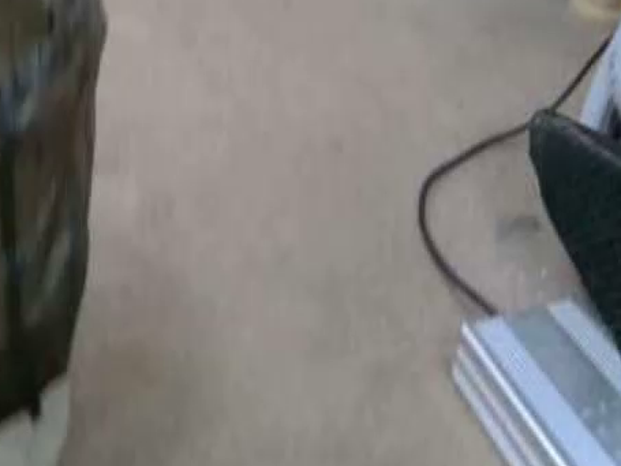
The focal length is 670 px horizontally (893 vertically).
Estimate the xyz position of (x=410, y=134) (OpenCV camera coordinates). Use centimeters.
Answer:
(12.8, -10.0, 91.5)

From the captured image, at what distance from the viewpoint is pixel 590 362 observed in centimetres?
59.1

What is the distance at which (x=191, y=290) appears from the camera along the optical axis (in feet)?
2.100

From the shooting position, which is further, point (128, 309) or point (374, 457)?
point (128, 309)

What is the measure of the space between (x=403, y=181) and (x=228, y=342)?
31.6cm

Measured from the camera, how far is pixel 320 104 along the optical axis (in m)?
0.940

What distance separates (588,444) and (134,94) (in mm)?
624

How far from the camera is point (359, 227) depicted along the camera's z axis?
75.3 cm

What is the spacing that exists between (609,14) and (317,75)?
62.8 cm

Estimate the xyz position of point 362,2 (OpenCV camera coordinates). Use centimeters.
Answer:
(9.2, -31.6, 122.3)

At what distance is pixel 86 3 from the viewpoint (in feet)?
1.340

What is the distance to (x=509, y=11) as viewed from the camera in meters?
1.277

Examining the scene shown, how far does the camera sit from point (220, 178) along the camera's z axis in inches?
30.79

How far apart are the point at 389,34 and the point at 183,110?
41.6 centimetres

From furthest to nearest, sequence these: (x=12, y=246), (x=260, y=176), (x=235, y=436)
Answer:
(x=260, y=176) → (x=235, y=436) → (x=12, y=246)

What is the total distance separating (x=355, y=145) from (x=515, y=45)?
0.441 m

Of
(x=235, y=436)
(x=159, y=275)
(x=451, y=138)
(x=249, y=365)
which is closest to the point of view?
(x=235, y=436)

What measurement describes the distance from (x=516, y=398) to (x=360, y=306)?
0.158m

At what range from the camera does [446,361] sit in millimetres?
630

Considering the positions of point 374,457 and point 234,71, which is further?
point 234,71

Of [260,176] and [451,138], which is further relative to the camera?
[451,138]

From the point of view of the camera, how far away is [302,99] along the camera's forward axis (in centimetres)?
94.6

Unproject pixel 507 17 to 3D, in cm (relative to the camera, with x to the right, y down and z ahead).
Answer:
(35.2, -29.7, 126.4)
